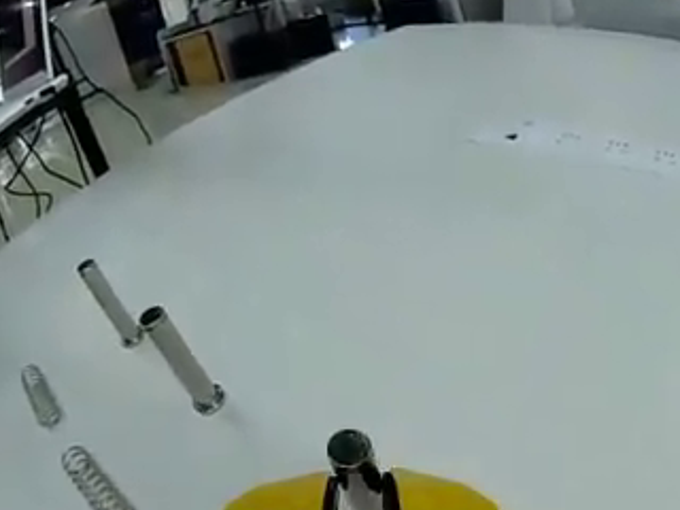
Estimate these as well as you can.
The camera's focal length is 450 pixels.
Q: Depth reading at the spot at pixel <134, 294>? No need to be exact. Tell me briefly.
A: Estimated at 30cm.
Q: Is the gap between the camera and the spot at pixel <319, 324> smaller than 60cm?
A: yes
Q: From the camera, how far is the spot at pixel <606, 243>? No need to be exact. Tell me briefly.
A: The spot at pixel <606, 243> sits about 22cm away.
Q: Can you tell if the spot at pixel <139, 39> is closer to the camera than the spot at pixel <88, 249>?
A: no
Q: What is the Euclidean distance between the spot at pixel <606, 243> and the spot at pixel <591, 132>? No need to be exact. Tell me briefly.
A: 17cm or so.
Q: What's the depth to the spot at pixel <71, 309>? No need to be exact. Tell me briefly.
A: I'd estimate 30cm.
